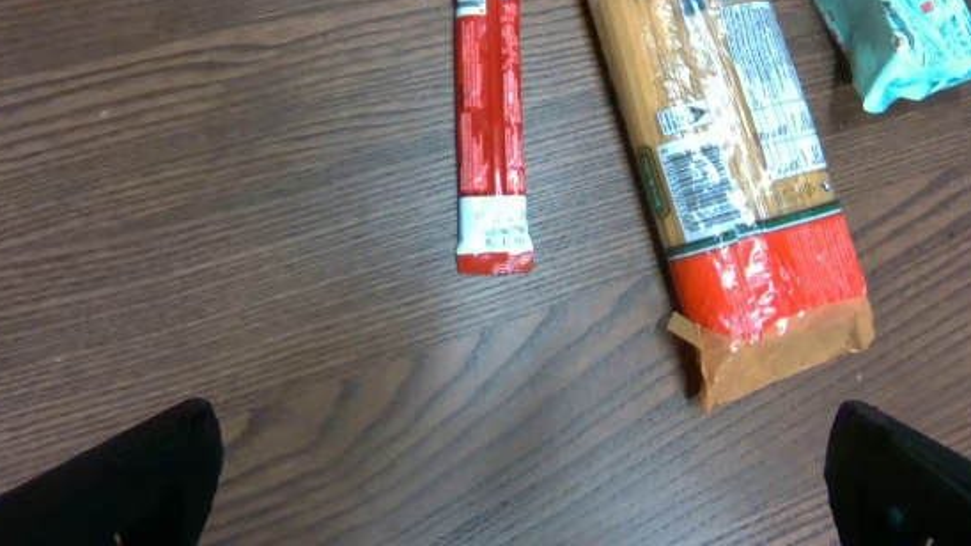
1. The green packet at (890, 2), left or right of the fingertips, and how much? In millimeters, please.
Right 174 mm
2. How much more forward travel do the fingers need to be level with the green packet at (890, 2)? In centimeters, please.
21.4 cm
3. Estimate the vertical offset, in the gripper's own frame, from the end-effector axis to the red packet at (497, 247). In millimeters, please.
Down 45 mm
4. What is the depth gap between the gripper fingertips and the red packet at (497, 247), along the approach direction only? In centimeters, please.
15.0 cm
